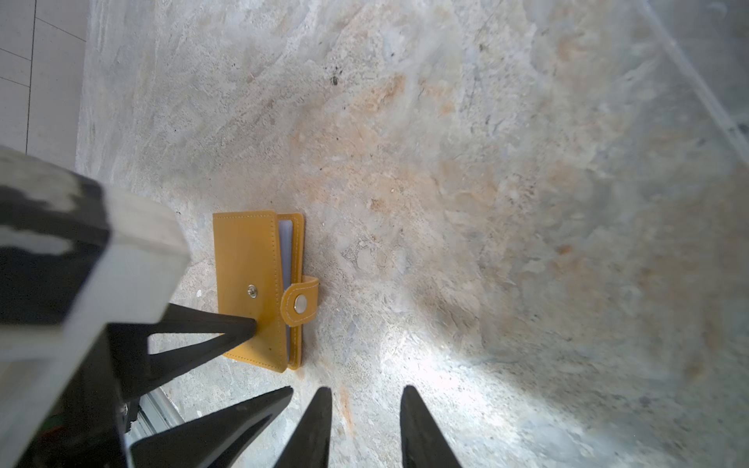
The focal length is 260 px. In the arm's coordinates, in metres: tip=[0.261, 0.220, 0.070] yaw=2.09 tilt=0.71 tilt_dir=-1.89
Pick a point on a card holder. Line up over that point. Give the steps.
Card holder: at (253, 296)
Spot straight below the gripper: (418, 349)
Error right in the picture ~ -0.114 m
Error up in the picture ~ 0.022 m
Picture right, in the arm's axes = (cos(yaw), sin(yaw)) = (cos(2.09), sin(2.09)) = (-0.496, 0.868)
Picture up, in the arm's axes = (-sin(yaw), cos(yaw)) = (-0.868, -0.496)
Move = error right * picture right + error up * picture up = -0.114 * (-0.496, 0.868) + 0.022 * (-0.868, -0.496) = (0.037, -0.110) m
Target = tip + move = (0.261, 0.220) + (0.037, -0.110) = (0.298, 0.110) m
Length of the move = sqrt(0.037**2 + (-0.110)**2) = 0.116 m
Already lined up (within 0.02 m)? 0.116 >= 0.02, so no
